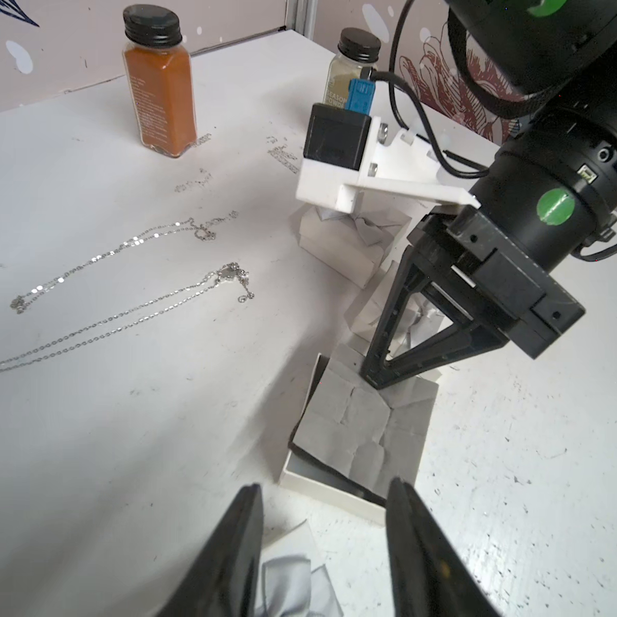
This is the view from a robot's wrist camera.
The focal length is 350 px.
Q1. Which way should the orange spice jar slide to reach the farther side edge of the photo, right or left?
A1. right

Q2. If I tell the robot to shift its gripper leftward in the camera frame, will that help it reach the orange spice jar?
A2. yes

